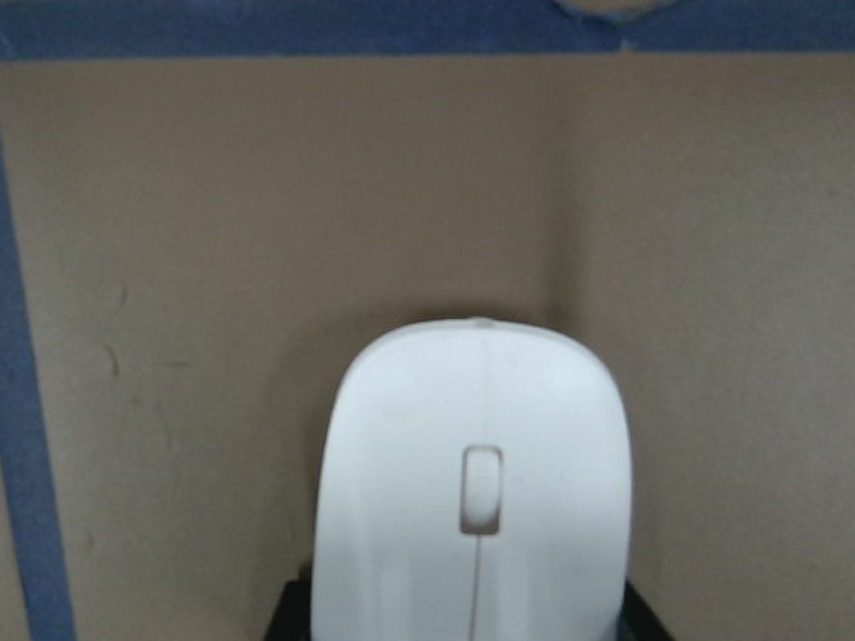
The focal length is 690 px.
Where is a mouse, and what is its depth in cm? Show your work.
Position in the image: (473, 523)
Edge pixels: (318, 515), (629, 524)
Apparent size = sqrt((629 - 318)**2 + (524 - 515)**2) = 311 px
True size ~ 5.6 cm
Depth = focal length * true size / apparent size = 690 * 5.6 / 311 = 12.4 cm
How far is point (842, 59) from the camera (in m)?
0.124
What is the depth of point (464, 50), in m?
0.122
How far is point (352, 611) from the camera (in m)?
0.124
